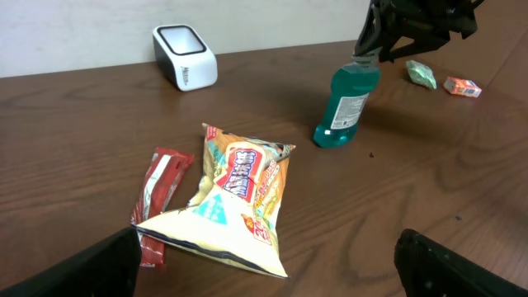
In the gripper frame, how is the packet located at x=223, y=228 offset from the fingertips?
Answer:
Left by 38 millimetres / down by 98 millimetres / forward by 114 millimetres
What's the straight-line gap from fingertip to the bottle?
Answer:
Approximately 316 millimetres
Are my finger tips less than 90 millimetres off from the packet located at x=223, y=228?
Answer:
No
